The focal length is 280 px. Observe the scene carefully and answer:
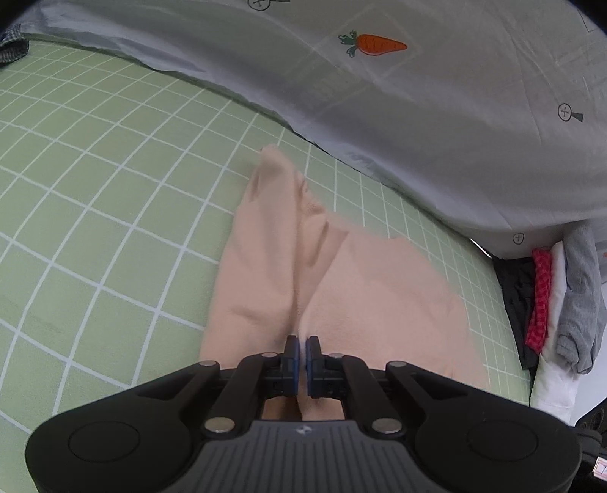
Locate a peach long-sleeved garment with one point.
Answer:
[364,288]

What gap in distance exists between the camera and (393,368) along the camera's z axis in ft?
0.301

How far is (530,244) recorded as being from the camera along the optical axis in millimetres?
420

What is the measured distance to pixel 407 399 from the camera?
74 mm

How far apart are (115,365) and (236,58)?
1.124ft

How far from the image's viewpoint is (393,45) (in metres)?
0.220

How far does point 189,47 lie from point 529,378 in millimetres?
772

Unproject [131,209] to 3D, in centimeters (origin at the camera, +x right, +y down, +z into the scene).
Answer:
(-11.5, -4.5, 16.2)

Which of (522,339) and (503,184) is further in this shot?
(522,339)

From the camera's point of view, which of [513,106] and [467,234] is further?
[467,234]

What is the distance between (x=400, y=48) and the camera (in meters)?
0.221

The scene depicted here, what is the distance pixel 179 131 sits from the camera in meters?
0.219

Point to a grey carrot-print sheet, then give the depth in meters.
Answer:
(417,94), 0.263 meters

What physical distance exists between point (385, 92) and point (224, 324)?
0.306 meters

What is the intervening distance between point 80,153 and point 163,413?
0.211 metres

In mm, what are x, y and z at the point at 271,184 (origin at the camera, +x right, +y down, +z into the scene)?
(-23, -70, 206)

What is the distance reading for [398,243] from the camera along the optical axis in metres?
0.306

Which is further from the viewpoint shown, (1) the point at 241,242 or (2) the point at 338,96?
(2) the point at 338,96

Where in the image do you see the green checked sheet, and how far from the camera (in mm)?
[95, 197], 150 mm

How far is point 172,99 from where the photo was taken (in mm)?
236
